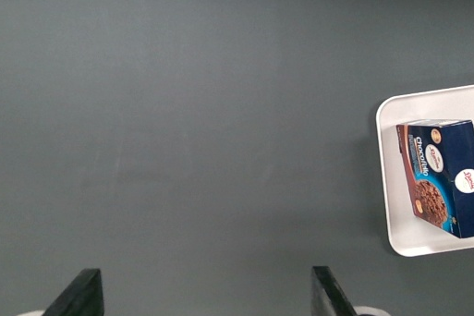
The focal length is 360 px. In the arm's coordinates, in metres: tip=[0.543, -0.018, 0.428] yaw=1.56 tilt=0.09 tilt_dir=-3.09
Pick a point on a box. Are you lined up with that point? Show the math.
Box: at (437, 148)
Spot straight below the gripper: (222, 164)
Gap right in the image ≈ 0.287 m
Gap up in the image ≈ 0.031 m
Image right, in the arm's axes = (cos(yaw), sin(yaw)) = (cos(1.56), sin(1.56)) = (0.011, 1.000)
Image up, in the arm's axes = (-sin(yaw), cos(yaw)) = (-1.000, 0.011)
Move = gap right × image right + gap up × image up = 0.287 × (0.011, 1.000) + 0.031 × (-1.000, 0.011) = (-0.028, 0.287) m
New position = tip + move = (0.543, -0.018) + (-0.028, 0.287) = (0.515, 0.269) m
Length of the move = √((-0.028)² + 0.287²) = 0.288 m
Lined up (within 0.02 m)? 0.288 ≥ 0.02, so no
